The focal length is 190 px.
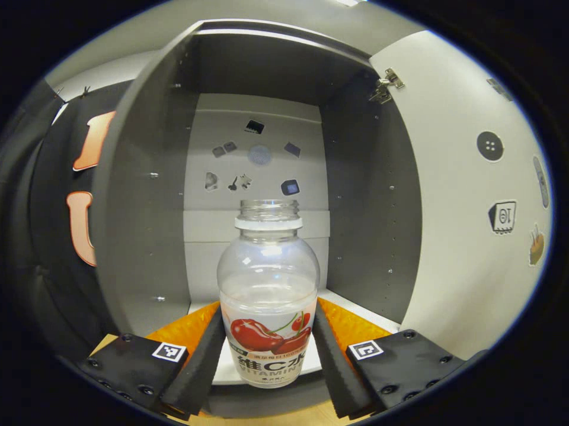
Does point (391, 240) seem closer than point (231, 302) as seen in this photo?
No

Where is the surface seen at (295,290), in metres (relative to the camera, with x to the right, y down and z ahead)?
(0.006, 0.046, 0.094)

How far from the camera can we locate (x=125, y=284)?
103mm

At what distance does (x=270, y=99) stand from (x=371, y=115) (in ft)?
0.983

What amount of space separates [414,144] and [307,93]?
1.159 ft

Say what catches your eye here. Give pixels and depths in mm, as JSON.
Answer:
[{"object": "cherry label", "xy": [269, 341], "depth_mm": 86}, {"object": "grey cabinet", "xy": [143, 207], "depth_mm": 158}]

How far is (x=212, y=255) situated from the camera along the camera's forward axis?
39.3 centimetres

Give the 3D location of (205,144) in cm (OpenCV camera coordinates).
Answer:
(-18.7, -18.9, 40.6)

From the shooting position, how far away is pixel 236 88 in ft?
1.297

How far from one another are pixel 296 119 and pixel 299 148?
0.359ft

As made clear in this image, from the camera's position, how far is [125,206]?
0.118m

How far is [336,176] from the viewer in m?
0.463

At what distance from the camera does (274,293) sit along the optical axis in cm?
9.0

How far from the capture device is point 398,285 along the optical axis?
0.264 m

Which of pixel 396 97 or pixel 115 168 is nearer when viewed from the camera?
pixel 115 168

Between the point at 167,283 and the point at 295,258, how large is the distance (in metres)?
0.231

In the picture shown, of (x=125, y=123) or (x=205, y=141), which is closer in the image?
(x=125, y=123)

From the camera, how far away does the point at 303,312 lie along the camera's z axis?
0.094m
